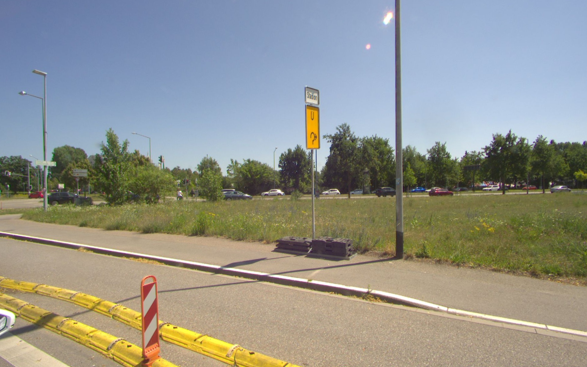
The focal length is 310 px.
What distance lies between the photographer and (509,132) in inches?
2092

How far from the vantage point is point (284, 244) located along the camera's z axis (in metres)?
7.24

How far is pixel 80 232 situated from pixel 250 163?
186ft

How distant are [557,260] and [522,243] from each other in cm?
138

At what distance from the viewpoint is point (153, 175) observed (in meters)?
25.8

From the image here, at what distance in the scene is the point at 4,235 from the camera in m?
11.7

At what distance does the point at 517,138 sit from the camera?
170ft

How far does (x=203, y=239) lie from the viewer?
9.14 metres

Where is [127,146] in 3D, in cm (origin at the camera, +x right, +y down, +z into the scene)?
(-1320, -279, 2504)

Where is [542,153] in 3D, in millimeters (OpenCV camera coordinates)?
(45062, -5225, 57185)

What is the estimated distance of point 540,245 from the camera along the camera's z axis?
703 centimetres

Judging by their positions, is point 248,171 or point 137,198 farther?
point 248,171

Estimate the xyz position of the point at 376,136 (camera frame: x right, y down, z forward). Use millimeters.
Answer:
(19409, -10489, 74137)

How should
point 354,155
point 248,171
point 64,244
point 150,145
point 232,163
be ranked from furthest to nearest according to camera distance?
point 232,163
point 248,171
point 150,145
point 354,155
point 64,244

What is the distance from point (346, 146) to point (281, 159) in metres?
26.9

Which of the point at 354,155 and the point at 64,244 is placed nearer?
the point at 64,244

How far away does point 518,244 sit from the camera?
696cm

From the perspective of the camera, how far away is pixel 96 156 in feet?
78.0

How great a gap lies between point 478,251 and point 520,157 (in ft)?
191

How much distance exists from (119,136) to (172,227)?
16.8 m

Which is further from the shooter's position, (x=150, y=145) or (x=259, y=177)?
(x=259, y=177)

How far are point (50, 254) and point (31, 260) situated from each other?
732mm

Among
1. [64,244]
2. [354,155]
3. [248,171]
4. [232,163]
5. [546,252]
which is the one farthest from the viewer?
[232,163]
